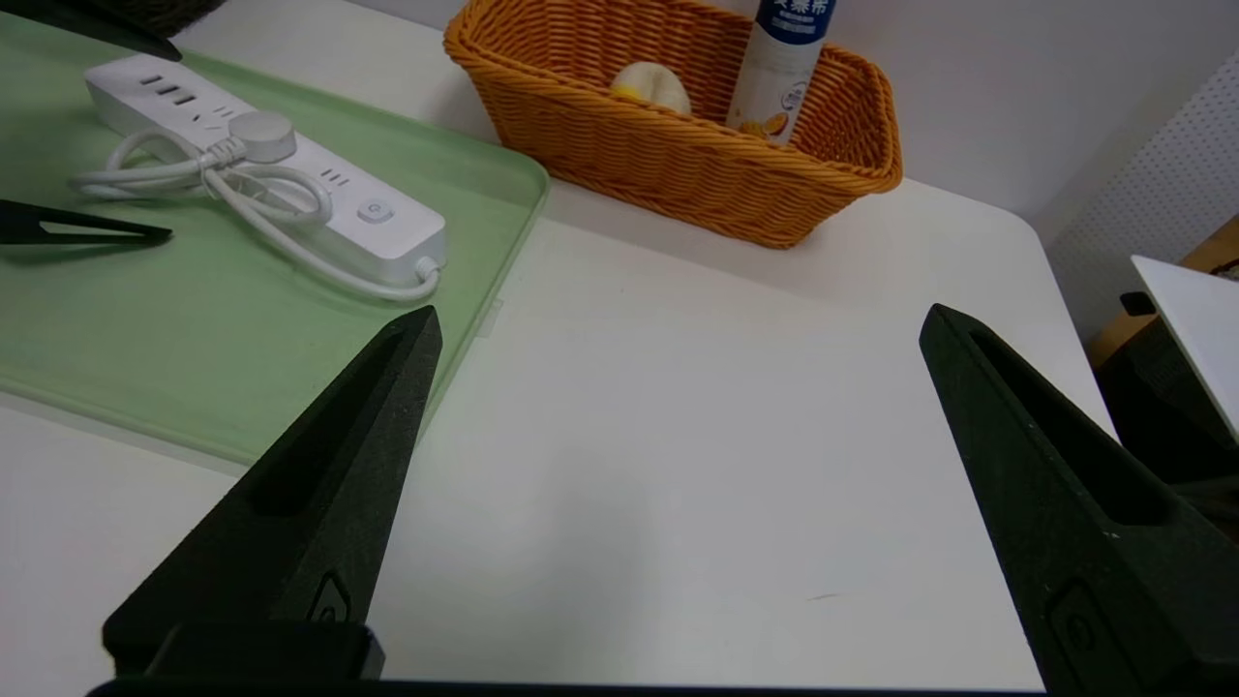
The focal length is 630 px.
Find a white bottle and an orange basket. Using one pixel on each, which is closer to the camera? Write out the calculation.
White bottle: pixel (768, 59), depth: about 41.9 cm
Orange basket: pixel (544, 49), depth: about 50.5 cm
Compare the depths: 41.9 < 50.5
Closer: white bottle
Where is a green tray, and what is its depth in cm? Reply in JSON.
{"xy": [187, 337], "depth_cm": 29.9}
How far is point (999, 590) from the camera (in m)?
0.311
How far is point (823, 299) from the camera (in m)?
0.430
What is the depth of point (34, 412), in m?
0.262
